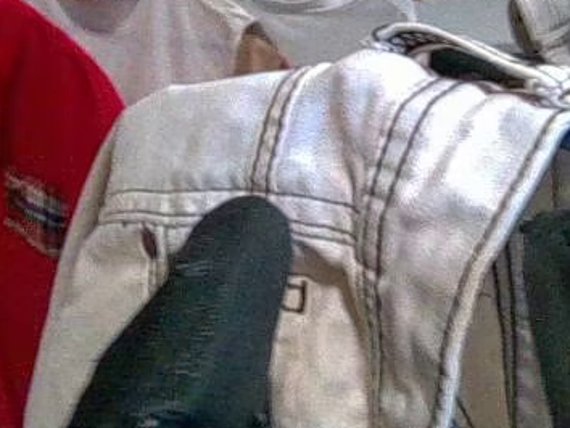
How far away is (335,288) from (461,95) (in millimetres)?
49

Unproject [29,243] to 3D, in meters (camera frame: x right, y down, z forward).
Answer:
(-0.247, 0.029, 0.662)

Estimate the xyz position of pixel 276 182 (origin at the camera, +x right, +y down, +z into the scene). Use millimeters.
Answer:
(-2, -7, 147)

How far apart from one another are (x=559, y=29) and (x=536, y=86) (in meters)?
0.615

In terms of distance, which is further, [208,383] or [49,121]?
[49,121]

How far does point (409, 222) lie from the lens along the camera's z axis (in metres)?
0.126

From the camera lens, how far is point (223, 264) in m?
0.081

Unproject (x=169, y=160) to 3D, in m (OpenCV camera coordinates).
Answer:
(-0.029, -0.014, 0.168)

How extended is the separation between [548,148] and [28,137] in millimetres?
547

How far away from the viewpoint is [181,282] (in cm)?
8.1

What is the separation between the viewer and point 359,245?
0.448 ft

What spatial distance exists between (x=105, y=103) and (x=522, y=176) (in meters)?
0.482

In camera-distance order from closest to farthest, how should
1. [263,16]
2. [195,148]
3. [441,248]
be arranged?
1. [441,248]
2. [195,148]
3. [263,16]

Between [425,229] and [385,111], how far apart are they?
28mm

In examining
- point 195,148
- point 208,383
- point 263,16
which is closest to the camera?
point 208,383

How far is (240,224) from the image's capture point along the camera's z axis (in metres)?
0.092

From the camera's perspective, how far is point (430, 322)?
12.4 cm

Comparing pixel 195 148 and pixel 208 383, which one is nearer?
pixel 208 383

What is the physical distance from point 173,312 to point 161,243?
3.57 inches

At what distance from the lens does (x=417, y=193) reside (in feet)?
0.414

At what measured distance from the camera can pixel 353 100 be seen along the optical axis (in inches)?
5.64

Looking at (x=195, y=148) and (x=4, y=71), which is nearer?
(x=195, y=148)

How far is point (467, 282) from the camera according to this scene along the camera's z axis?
11.8 cm
